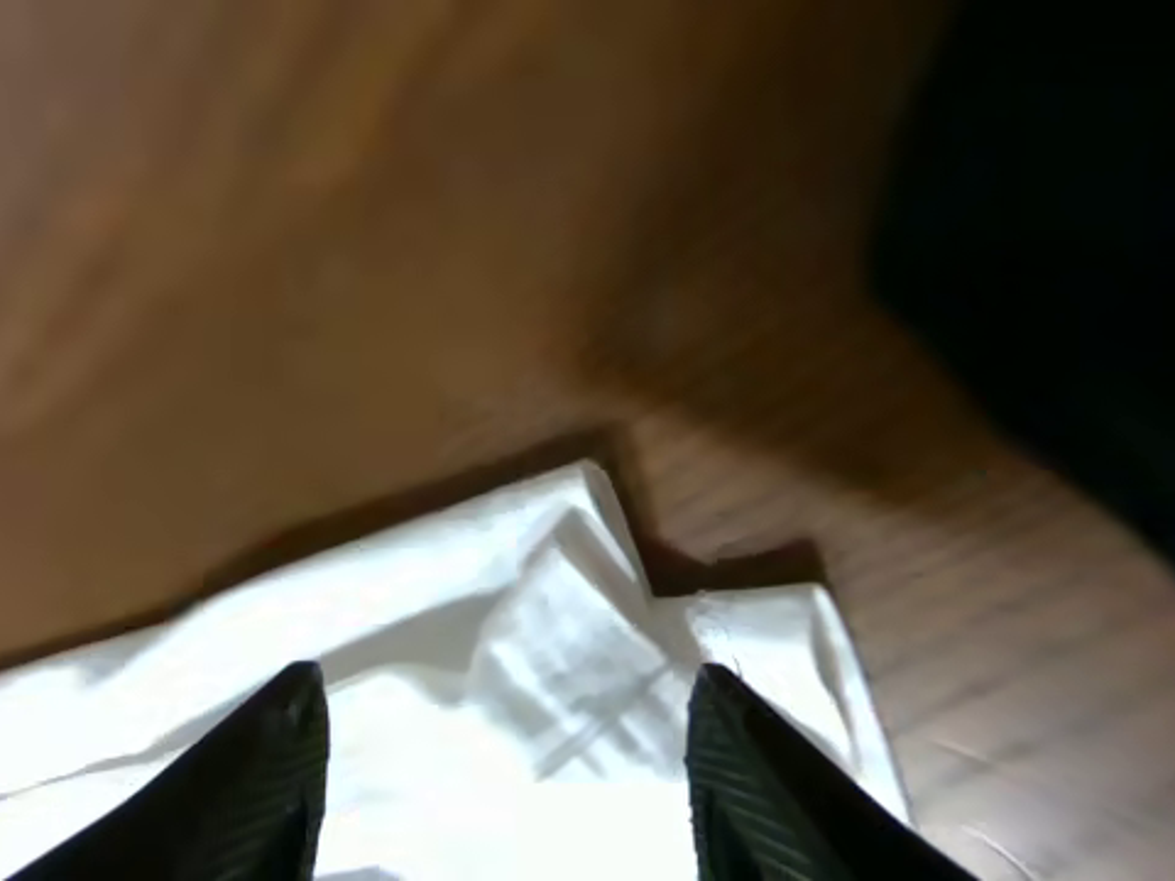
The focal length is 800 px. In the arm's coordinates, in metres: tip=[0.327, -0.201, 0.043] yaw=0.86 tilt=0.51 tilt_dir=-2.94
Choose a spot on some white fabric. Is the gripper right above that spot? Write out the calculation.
White fabric: at (493, 639)
Spot straight below the gripper: (626, 600)
Error right in the image ≈ -0.026 m
Error up in the image ≈ -0.012 m
Image right, in the arm's axes = (cos(yaw), sin(yaw)) = (cos(0.86), sin(0.86)) = (0.652, 0.758)
Image up, in the arm's axes = (-sin(yaw), cos(yaw)) = (-0.758, 0.652)
Move = error right × image right + error up × image up = -0.026 × (0.652, 0.758) + (-0.012) × (-0.758, 0.652) = (-0.008, -0.028) m
New position = tip + move = (0.327, -0.201) + (-0.008, -0.028) = (0.319, -0.229) m
Distance to move = √((-0.008)² + (-0.028)²) = 0.029 m
Lined up (within 0.02 m)? 0.029 ≥ 0.02, so no
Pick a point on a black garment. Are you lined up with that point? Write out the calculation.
Black garment: at (1085, 267)
Spot straight below the gripper: (626, 600)
Error right in the image ≈ 0.065 m
Error up in the image ≈ 0.057 m
Image right, in the arm's axes = (cos(yaw), sin(yaw)) = (cos(0.86), sin(0.86)) = (0.652, 0.758)
Image up, in the arm's axes = (-sin(yaw), cos(yaw)) = (-0.758, 0.652)
Move = error right × image right + error up × image up = 0.065 × (0.652, 0.758) + 0.057 × (-0.758, 0.652) = (-0.001, 0.086) m
New position = tip + move = (0.327, -0.201) + (-0.001, 0.086) = (0.326, -0.115) m
Distance to move = √((-0.001)² + 0.086²) = 0.086 m
Lined up (within 0.02 m)? 0.086 ≥ 0.02, so no
